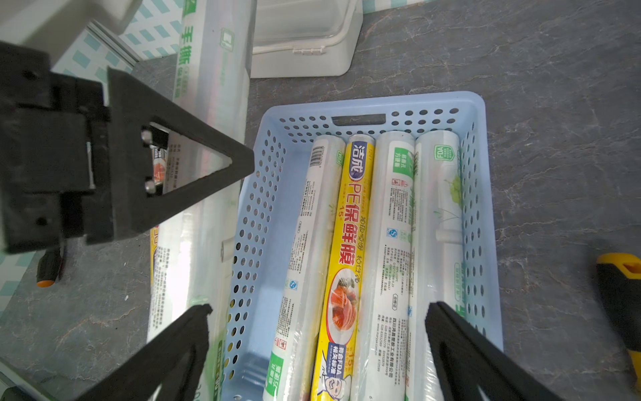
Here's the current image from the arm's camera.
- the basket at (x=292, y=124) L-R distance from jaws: Left by 3.6 cm
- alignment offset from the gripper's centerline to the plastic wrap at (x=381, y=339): Right by 6.0 cm; down by 11.6 cm
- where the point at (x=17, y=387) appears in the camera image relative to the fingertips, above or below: Below
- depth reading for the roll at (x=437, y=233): 22.7 cm
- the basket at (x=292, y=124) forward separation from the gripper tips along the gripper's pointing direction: 26.4 cm
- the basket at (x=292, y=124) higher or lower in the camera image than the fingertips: Higher
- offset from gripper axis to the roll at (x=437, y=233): Right by 12.2 cm; down by 4.6 cm
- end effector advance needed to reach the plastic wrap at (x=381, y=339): 6.9 cm
